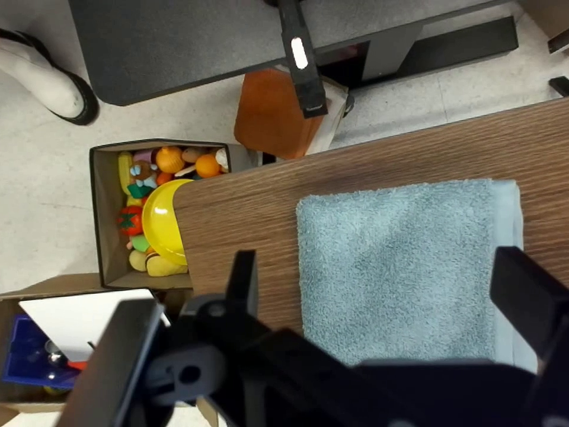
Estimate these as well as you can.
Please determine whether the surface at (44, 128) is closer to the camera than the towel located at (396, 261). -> No.
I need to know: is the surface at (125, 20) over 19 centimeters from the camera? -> Yes.
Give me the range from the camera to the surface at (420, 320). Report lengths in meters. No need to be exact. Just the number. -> 0.30
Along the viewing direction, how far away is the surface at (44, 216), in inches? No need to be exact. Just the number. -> 47
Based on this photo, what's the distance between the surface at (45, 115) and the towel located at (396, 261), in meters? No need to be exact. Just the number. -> 1.13
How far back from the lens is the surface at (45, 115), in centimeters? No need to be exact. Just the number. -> 115
